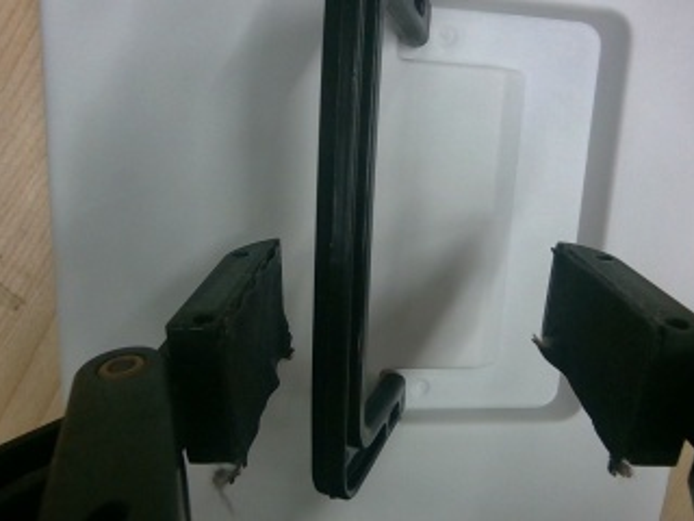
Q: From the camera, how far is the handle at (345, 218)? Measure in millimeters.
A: Looking through the camera, the handle at (345, 218) is about 79 millimeters away.
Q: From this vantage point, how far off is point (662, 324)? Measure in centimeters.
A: The depth of point (662, 324) is 6.6 centimeters.
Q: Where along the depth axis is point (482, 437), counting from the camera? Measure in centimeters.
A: Point (482, 437) is at a depth of 13.8 centimeters.
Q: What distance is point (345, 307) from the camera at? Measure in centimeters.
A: The z-distance from the camera to point (345, 307) is 8.1 centimeters.
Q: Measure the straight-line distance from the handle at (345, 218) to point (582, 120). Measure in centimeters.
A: As the crow flies, the handle at (345, 218) to point (582, 120) is 8.8 centimeters.
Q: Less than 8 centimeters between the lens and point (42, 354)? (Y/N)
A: N
